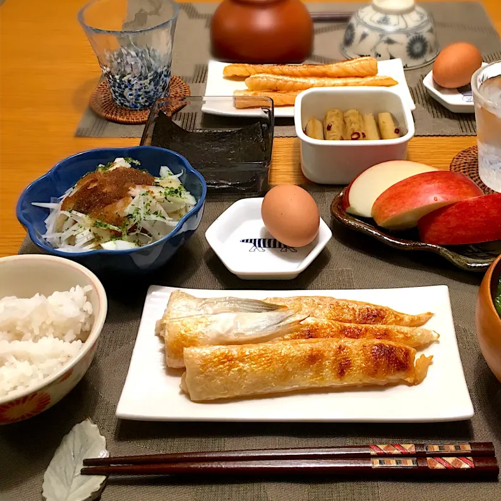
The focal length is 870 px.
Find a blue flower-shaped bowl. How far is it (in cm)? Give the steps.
Position in the image: (112, 258)
Edge pixels: (17, 206), (203, 208)
Size in pixels = √((203 − 17)² + (208 − 206)²) = 186 px
Real size ≈ 12.7 cm
Distance from the camera = focal length × real size / size in pixels = 870 × 12.7 / 186 = 59.4 cm
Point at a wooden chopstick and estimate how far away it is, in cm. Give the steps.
Position in the image: (320, 467)
Edge pixels: (83, 470), (497, 467)
Size in pixels = √((497 − 83)² + (470 − 467)²) = 414 px
Real size ≈ 22.9 cm
Distance from the camera = focal length × real size / size in pixels = 870 × 22.9 / 414 = 48.1 cm
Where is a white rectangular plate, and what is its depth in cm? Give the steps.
Position in the image: (315, 405)
Edge pixels: (126, 382), (462, 369)
Size in pixels = √((462 − 126)² + (382 − 369)²) = 336 px
Real size ≈ 19.6 cm
Distance from the camera = focal length × real size / size in pixels = 870 × 19.6 / 336 = 50.8 cm
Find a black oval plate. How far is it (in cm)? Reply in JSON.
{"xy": [408, 242], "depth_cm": 60.1}
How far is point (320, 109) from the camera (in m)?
0.716
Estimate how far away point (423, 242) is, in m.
0.601
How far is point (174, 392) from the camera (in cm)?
50.6
